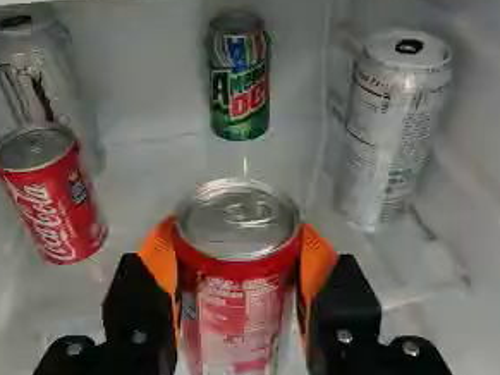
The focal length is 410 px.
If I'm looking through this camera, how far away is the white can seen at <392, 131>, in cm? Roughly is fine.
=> Approximately 29 centimeters.
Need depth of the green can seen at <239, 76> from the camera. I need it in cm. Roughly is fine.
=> 42 centimeters or so.
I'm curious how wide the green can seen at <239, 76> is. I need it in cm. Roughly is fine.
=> Best guess: 6 centimeters.
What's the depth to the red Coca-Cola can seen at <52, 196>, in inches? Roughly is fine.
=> Somewhere near 11 inches.
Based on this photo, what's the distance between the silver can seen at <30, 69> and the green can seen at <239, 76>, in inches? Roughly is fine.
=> Roughly 8 inches.
